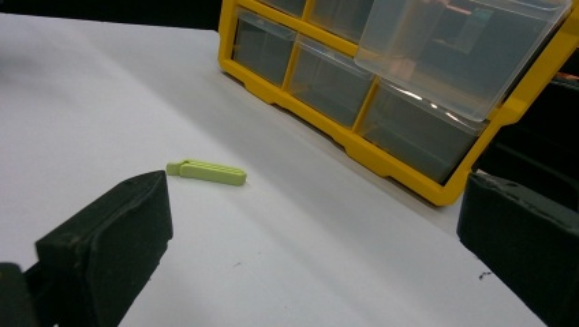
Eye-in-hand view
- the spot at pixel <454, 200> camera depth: 12.1 in
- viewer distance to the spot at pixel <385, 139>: 13.6 in
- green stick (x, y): <206, 172>
